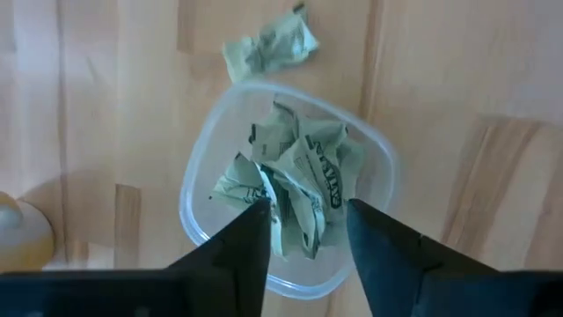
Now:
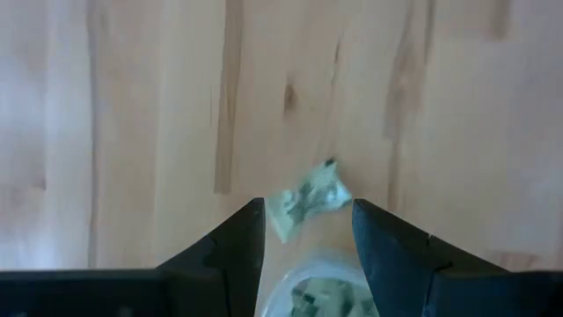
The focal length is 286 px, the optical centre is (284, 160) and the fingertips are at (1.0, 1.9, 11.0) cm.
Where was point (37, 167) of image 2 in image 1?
out of view
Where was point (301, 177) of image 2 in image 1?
[265, 23]
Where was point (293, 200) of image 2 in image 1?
[252, 45]
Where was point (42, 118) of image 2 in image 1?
out of view
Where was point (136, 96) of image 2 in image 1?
out of view
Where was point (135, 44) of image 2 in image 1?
out of view
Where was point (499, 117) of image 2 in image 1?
out of view
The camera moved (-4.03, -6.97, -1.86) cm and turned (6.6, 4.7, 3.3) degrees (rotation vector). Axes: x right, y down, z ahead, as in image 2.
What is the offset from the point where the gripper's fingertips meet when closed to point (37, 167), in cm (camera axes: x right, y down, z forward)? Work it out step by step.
Same point in image 1: out of view, so can't triangulate
Depth ≈ 21.3 cm
Right of the camera ≈ -18.7 cm
Down from the camera ≈ 0.5 cm
From the fingertips = (right, down, depth) - fingertips = (-18.7, 0.5, 21.3) - (1.0, 1.9, 11.0) = (-19.7, -1.4, 10.3) cm
Would closing now pinch that exact spot? no
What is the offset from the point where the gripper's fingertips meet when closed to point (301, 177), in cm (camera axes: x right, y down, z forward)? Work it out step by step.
Same point in image 1: (265, 23)
Lens distortion: small
Corrected for the turn = (265, 23) rotated by (-6.6, -4.7, -3.3) degrees = (236, 62)
Disparity in y = 62 - 177 = -115 px
Pixels from centre = 62 - 160 = -98 px
Depth = (focal length · move down - pixels from centre · move ahead) / disparity = (286 · (-6.97) - (-98) · (-1.86)) / (-115) = (-1993.42 - 182.28) / (-115) = -2175.7 / (-115) = 18.9 cm
Right of the camera = (x - centre x) · depth / focal length = (301 - 284) · 18.9 / 286 = 1.1 cm
Down from the camera = (y - centre y) · depth / focal length = (177 - 160) · 18.9 / 286 = 1.1 cm
From the fingertips = (right, down, depth) - fingertips = (1.1, 1.1, 18.9) - (1.0, 1.9, 11.0) = (0.1, -0.8, 7.9) cm
Would closing now pinch that exact spot? no
